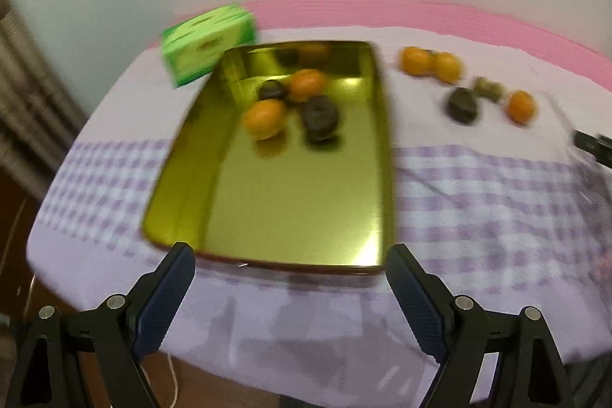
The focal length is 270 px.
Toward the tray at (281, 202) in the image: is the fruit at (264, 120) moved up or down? down
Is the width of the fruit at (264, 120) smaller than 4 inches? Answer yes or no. Yes.
